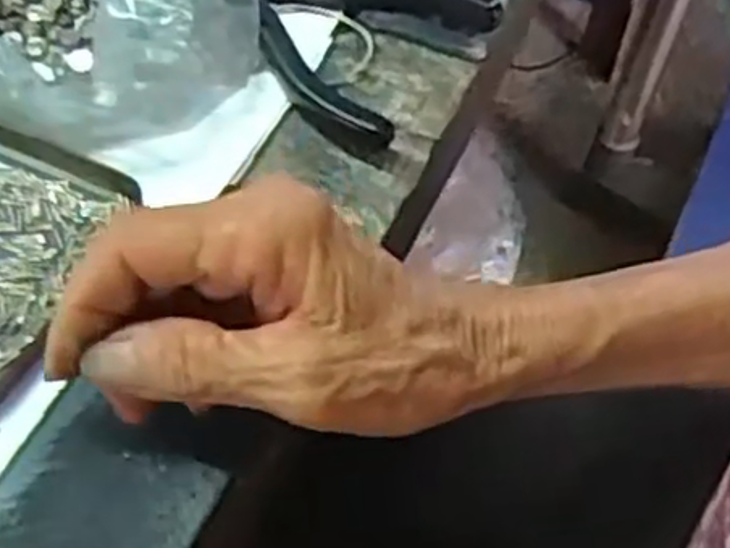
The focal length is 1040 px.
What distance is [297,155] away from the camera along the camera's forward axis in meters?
0.375

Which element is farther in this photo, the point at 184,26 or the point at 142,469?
the point at 184,26

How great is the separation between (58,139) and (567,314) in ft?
0.585

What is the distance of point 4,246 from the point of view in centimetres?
34.0

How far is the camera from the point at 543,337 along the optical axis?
287mm

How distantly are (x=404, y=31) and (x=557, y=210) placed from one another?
916mm

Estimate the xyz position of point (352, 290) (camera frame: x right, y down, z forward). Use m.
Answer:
(-0.003, 0.004, 0.259)

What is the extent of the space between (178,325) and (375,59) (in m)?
0.190

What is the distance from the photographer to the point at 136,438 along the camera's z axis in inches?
11.30

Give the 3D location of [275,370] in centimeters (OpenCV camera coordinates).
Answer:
(-2.1, 2.3, 24.8)

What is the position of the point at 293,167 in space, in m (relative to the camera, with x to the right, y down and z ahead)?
(-0.026, -0.038, 0.374)

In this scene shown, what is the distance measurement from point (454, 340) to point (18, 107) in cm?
17.4

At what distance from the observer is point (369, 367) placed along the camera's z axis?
255 millimetres

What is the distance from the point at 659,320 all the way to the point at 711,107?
4.146 feet

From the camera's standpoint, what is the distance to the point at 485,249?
1.200 metres

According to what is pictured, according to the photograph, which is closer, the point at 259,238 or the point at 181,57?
the point at 259,238

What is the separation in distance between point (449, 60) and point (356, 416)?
19.6 centimetres

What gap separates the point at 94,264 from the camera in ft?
0.832

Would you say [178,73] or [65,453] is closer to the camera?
[65,453]

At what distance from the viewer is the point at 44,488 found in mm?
276

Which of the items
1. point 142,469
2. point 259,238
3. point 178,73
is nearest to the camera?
point 259,238

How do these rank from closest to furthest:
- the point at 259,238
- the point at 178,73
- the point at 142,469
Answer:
1. the point at 259,238
2. the point at 142,469
3. the point at 178,73

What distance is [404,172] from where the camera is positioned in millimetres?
375
